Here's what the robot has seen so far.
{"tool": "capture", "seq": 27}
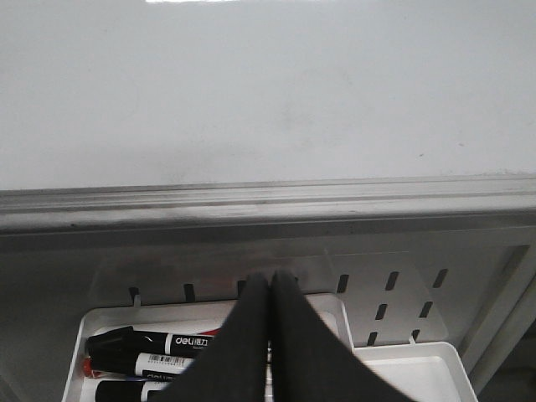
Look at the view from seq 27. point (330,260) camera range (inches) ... 12.0
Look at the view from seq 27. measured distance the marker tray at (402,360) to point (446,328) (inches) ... 2.0
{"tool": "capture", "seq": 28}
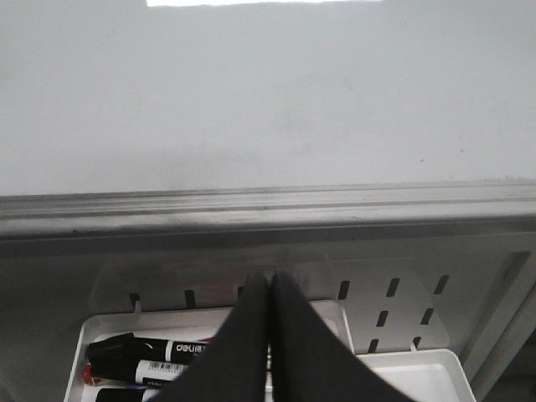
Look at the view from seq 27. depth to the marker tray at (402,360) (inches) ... 15.2
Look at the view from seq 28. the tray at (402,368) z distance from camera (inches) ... 15.2
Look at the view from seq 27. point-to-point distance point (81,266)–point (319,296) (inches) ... 7.0
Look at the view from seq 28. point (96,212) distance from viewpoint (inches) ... 7.7
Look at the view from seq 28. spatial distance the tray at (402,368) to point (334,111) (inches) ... 11.3
